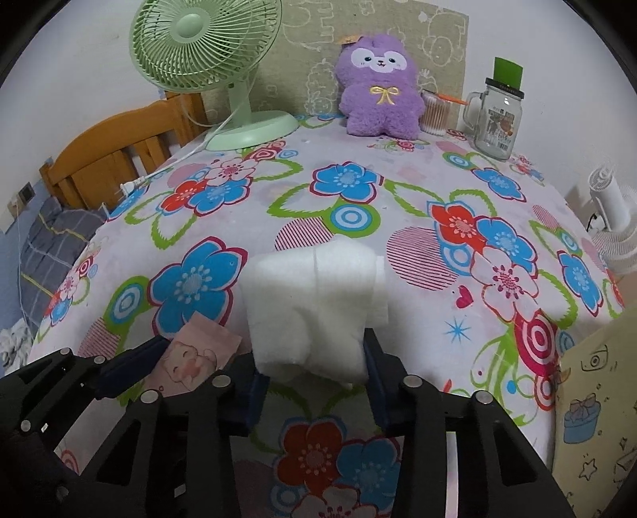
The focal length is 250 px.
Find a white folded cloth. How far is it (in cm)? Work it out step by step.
Pixel: (314, 307)
Opposite edges: (309, 246), (321, 377)
Size in the image = sqrt((321 - 309)^2 + (377 - 246)^2) = 132 px
Physical size ≈ 5.8 cm
Distance from the camera = focal length * physical size / size in the image = 250 * 5.8 / 132 = 11.0 cm
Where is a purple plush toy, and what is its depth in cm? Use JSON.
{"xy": [380, 92], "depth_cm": 28.1}
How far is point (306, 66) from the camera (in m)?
0.352
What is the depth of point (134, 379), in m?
0.098
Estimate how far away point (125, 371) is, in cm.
9.1
